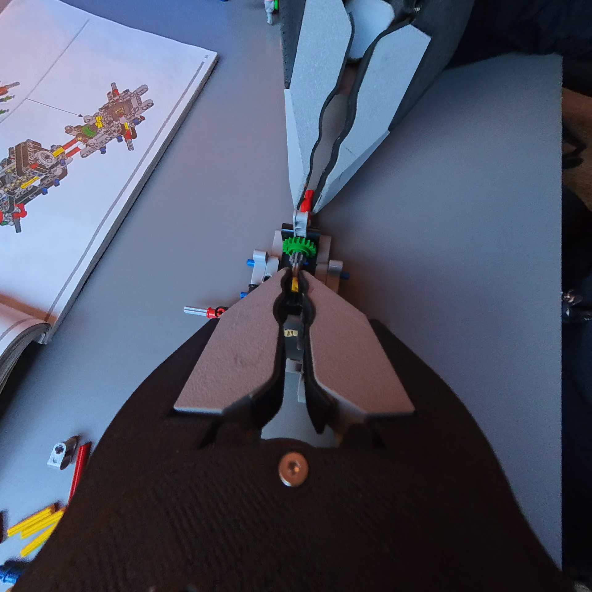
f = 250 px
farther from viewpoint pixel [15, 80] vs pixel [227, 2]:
pixel [227, 2]
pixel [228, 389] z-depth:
7.0 centimeters
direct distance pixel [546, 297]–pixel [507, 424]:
9.5 centimeters
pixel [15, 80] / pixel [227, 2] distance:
20.1 centimeters
